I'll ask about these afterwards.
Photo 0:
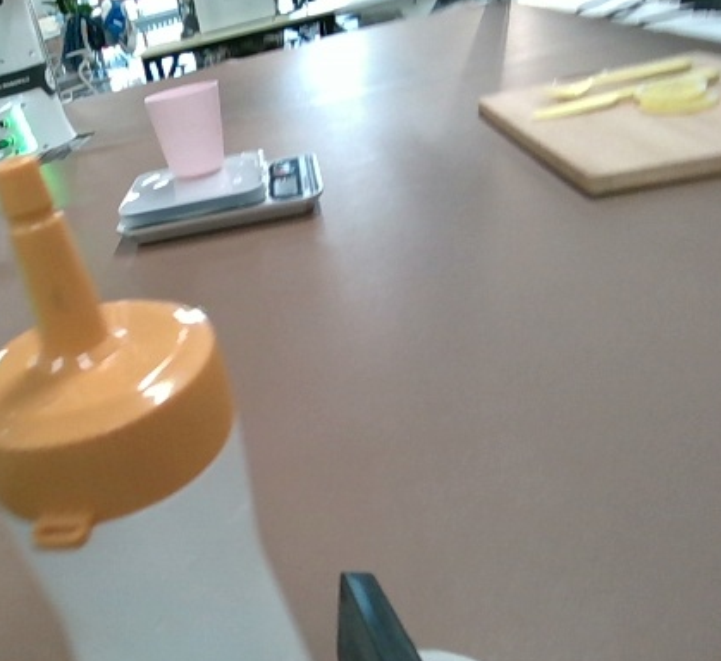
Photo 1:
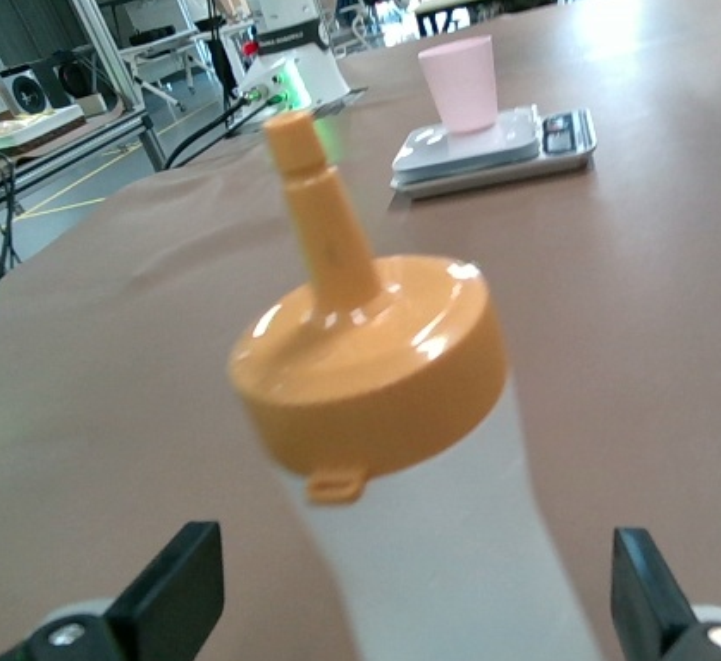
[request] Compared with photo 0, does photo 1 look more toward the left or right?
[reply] left
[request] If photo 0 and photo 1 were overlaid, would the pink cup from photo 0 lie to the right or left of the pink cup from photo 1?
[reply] left
